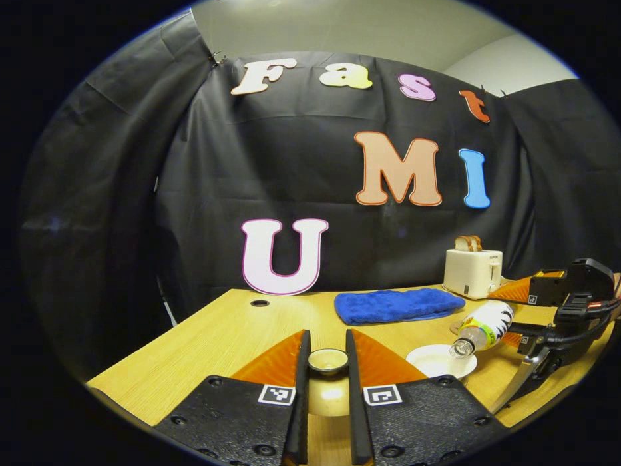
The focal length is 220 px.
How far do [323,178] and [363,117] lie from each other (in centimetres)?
35.0

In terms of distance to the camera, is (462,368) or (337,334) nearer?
(462,368)

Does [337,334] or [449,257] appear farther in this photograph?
[449,257]

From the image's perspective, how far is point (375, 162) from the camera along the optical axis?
71.5 centimetres

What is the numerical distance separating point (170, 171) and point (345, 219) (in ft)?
2.319

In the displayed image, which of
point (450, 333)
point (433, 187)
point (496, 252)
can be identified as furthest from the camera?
point (433, 187)

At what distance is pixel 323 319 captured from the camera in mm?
460

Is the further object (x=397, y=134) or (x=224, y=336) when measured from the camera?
(x=397, y=134)

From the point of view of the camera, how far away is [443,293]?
47.7 centimetres

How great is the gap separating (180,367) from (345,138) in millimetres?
879

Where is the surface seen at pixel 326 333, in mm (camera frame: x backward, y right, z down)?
(-382, 28, 229)

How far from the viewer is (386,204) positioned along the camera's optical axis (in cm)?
74.7

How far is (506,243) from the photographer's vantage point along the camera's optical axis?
2.475ft

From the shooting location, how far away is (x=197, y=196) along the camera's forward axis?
0.719 metres

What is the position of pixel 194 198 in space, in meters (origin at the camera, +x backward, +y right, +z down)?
(-0.707, -0.440, -0.149)

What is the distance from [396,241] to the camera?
2.487 ft

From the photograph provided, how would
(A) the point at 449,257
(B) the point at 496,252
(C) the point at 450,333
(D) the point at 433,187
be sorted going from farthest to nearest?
(D) the point at 433,187, (A) the point at 449,257, (B) the point at 496,252, (C) the point at 450,333

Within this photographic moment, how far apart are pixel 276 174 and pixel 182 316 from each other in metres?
0.711

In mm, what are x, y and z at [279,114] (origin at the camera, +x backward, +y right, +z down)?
(-748, -140, -551)

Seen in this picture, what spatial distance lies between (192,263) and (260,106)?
77.1 cm

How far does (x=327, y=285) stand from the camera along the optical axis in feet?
2.511

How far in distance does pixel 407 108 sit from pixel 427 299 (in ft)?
2.932

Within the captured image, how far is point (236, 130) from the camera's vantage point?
0.764 metres
